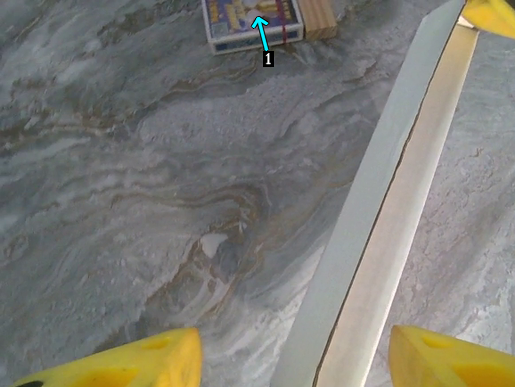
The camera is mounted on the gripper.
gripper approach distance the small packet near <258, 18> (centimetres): 30
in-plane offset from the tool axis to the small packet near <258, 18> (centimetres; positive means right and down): -3, -10
